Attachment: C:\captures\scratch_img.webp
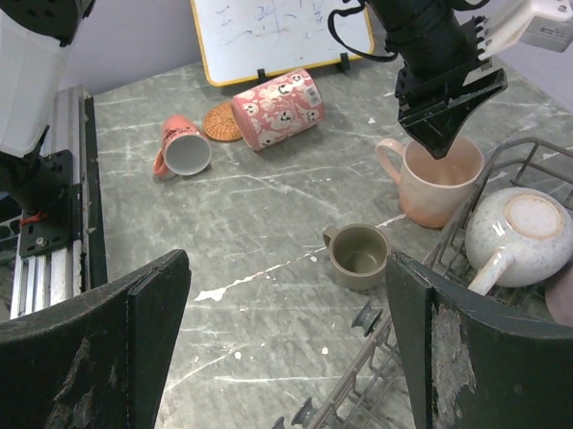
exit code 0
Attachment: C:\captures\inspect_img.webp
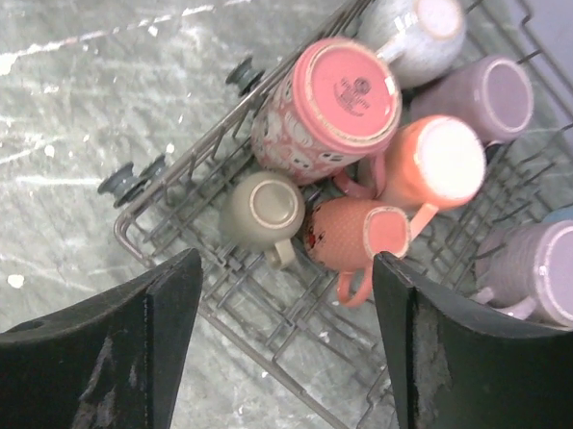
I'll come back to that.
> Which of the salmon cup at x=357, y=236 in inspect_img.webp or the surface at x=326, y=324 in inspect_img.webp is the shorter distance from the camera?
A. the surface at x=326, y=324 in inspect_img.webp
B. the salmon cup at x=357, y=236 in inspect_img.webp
B
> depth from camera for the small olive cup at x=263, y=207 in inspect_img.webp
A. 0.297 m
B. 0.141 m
A
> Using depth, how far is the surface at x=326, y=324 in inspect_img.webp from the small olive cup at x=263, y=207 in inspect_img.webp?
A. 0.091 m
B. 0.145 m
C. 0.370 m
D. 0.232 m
B
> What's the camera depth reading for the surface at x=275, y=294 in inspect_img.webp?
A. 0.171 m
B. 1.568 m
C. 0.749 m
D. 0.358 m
D
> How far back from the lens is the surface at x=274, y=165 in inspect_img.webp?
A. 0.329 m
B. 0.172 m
A
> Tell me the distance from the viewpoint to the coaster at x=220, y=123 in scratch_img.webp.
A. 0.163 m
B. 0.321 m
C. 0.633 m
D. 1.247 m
C
